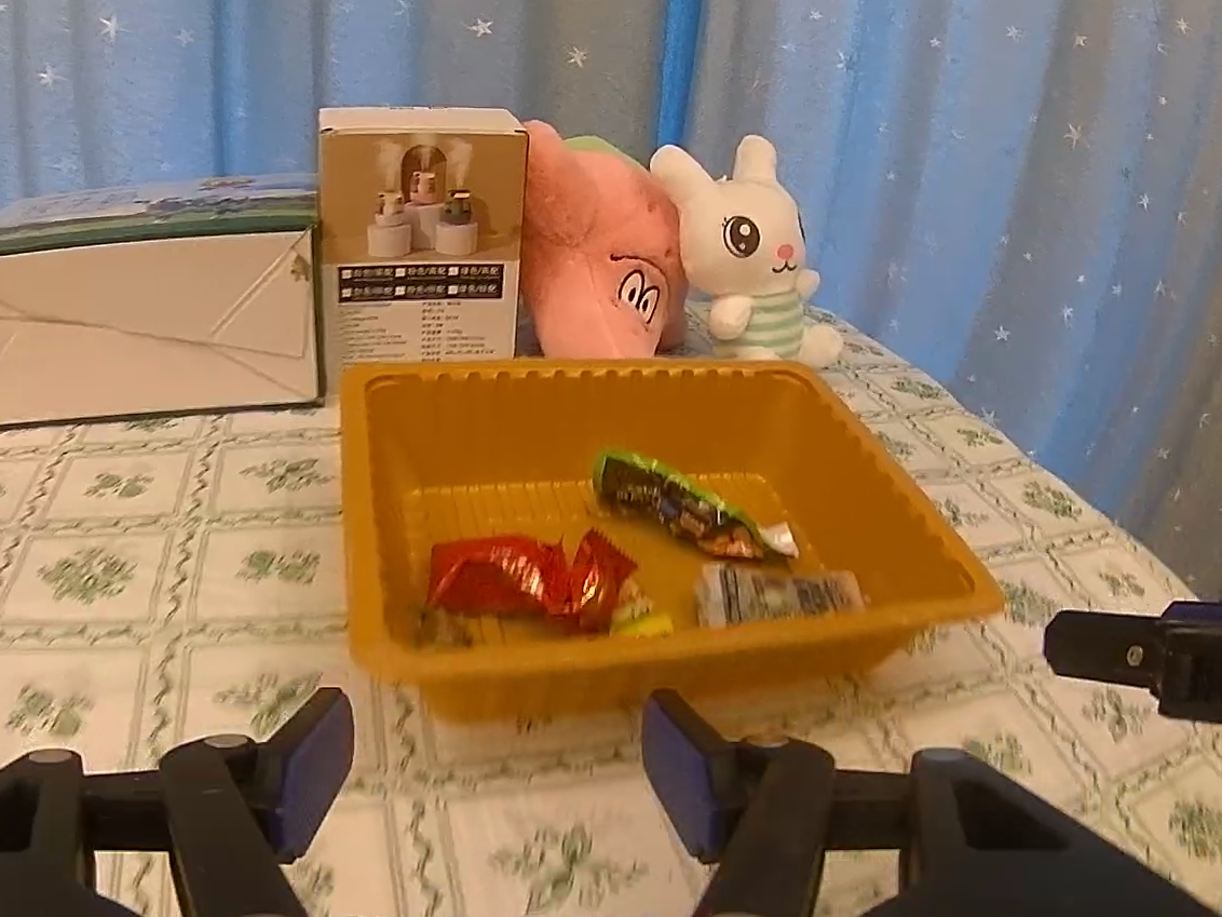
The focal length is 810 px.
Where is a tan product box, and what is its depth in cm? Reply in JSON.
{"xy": [424, 237], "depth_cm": 50.1}
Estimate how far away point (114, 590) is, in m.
0.36
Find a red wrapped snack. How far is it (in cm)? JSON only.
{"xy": [510, 570], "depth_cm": 34.8}
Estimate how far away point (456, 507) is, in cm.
42.9
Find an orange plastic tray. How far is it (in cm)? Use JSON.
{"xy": [898, 497], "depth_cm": 36.3}
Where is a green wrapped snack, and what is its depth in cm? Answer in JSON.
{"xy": [673, 500], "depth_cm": 40.5}
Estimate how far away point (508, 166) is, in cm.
48.7
